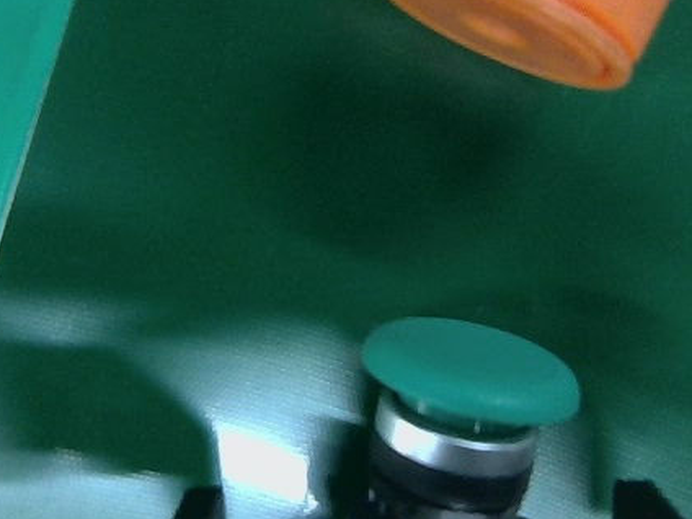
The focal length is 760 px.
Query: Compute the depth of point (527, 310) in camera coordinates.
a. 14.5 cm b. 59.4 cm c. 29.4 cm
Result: a. 14.5 cm
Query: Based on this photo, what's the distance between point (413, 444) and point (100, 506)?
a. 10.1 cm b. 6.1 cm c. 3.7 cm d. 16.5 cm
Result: b. 6.1 cm
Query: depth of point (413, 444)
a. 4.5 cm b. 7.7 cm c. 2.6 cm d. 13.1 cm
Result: d. 13.1 cm
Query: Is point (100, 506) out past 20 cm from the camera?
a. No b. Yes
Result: a. No
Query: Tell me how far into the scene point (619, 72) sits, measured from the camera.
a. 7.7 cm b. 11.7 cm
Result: b. 11.7 cm
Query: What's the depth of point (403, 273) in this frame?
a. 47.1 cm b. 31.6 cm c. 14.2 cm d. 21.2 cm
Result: c. 14.2 cm
